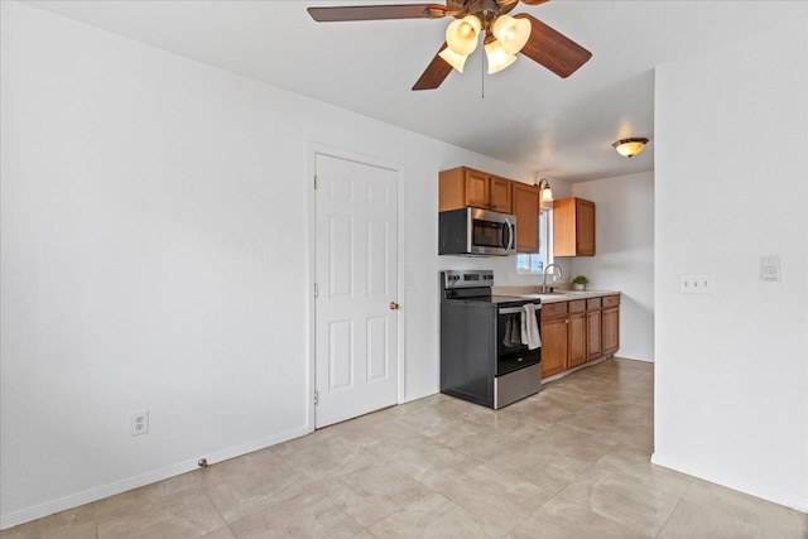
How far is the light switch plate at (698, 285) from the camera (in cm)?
231.2
